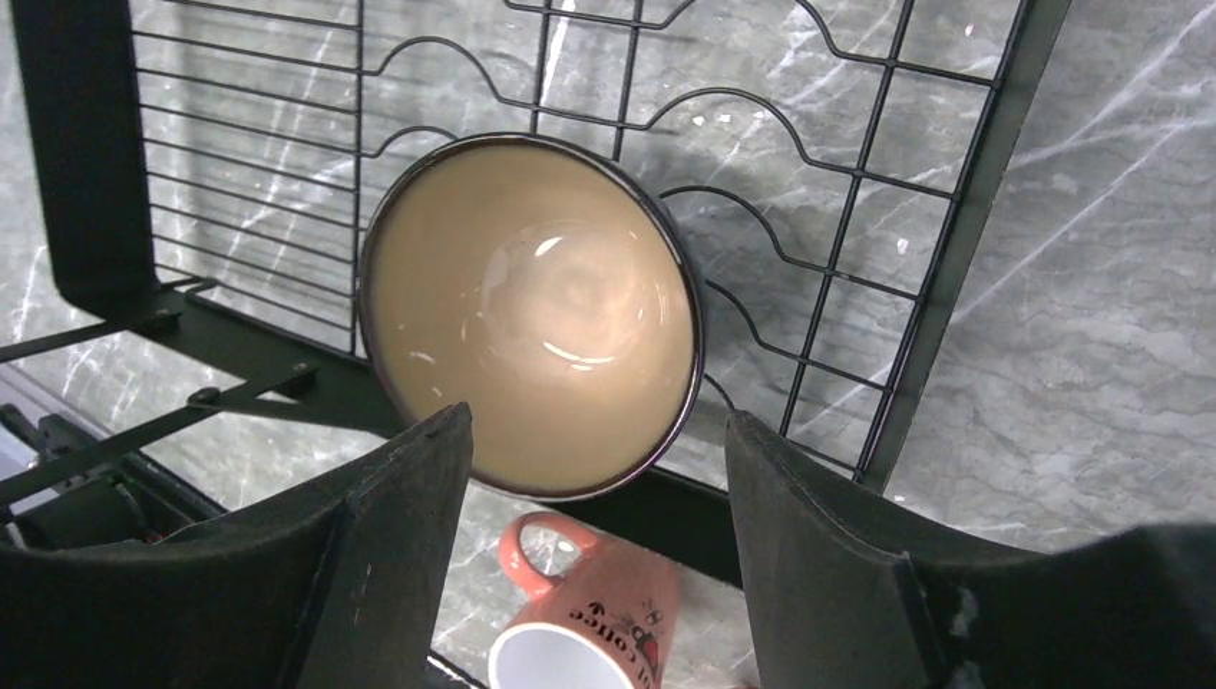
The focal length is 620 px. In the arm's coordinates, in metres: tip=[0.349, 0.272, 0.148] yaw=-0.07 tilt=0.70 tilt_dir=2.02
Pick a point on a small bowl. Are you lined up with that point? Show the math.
Small bowl: pixel (529, 286)
Where the gripper would land, going straight down: (684, 343)
Error right in the picture ≈ -0.073 m
Error up in the picture ≈ 0.011 m
Picture right, in the arm's axes = (cos(yaw), sin(yaw)) = (cos(-0.07), sin(-0.07)) = (0.998, -0.070)
Picture up, in the arm's axes = (-sin(yaw), cos(yaw)) = (0.070, 0.998)
Move = error right × picture right + error up × picture up = -0.073 × (0.998, -0.070) + 0.011 × (0.070, 0.998) = (-0.072, 0.016) m
Target = tip + move = (0.349, 0.272) + (-0.072, 0.016) = (0.277, 0.288) m
Distance to move = √((-0.072)² + 0.016²) = 0.074 m
Lined up (within 0.02 m)? 0.074 ≥ 0.02, so no
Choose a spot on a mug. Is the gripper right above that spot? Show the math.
Mug: pixel (584, 639)
Where the gripper would land, going straight down: (684, 343)
Error right in the picture ≈ -0.029 m
Error up in the picture ≈ -0.114 m
Picture right, in the arm's axes = (cos(yaw), sin(yaw)) = (cos(-0.07), sin(-0.07)) = (0.998, -0.070)
Picture up, in the arm's axes = (-sin(yaw), cos(yaw)) = (0.070, 0.998)
Move = error right × picture right + error up × picture up = -0.029 × (0.998, -0.070) + (-0.114) × (0.070, 0.998) = (-0.037, -0.112) m
Target = tip + move = (0.349, 0.272) + (-0.037, -0.112) = (0.312, 0.160) m
Distance to move = √((-0.037)² + (-0.112)²) = 0.118 m
Lined up (within 0.02 m)? 0.118 ≥ 0.02, so no
